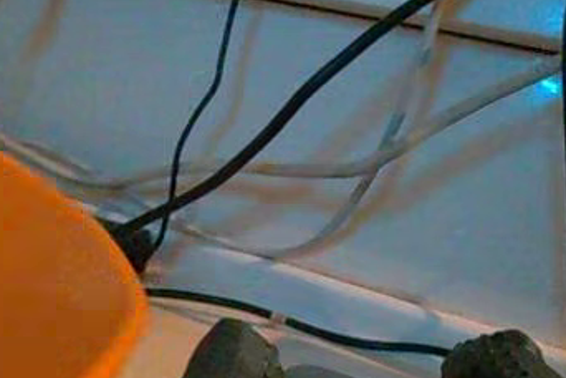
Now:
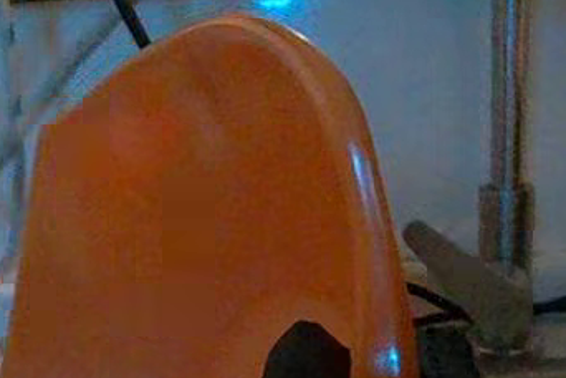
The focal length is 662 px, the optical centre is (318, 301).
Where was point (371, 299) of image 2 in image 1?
moved
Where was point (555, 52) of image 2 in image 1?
out of view
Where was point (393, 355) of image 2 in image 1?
moved
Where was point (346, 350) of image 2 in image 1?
on the gripper
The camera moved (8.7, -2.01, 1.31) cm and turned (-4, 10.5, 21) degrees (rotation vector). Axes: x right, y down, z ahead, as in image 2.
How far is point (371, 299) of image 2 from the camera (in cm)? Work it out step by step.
In image 1: it moved, so can't triangulate
Depth by eye ≈ 8.0 cm
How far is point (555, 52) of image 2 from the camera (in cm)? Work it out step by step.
In image 1: out of view, so can't triangulate
Depth by eye ≈ 34.1 cm
